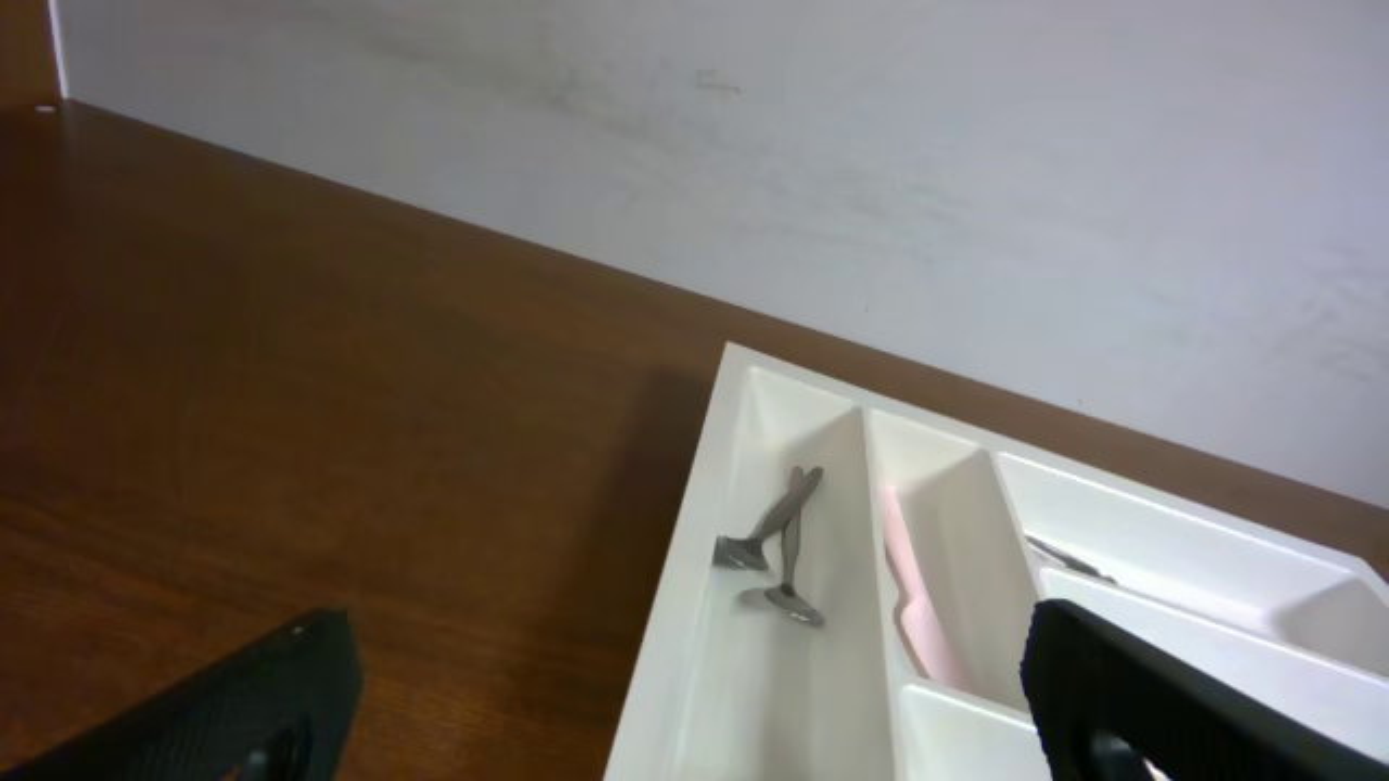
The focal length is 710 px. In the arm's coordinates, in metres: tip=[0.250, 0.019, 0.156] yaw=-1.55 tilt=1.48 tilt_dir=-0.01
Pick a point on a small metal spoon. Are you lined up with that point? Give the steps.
Small metal spoon: pixel (734, 552)
Where the gripper would land, going straight down: below the picture
Error right in the picture ≈ 0.069 m
Error up in the picture ≈ 0.198 m
Picture right, in the arm's axes = (cos(yaw), sin(yaw)) = (cos(-1.55), sin(-1.55)) = (0.021, -1.000)
Picture up, in the arm's axes = (-sin(yaw), cos(yaw)) = (1.000, 0.021)
Move = error right × picture right + error up × picture up = 0.069 × (0.021, -1.000) + 0.198 × (1.000, 0.021) = (0.199, -0.065) m
Target = tip + move = (0.250, 0.019) + (0.199, -0.065) = (0.449, -0.046) m
Distance to move = √(0.199² + (-0.065)²) = 0.209 m
Lined up (within 0.02 m)? 0.209 ≥ 0.02, so no
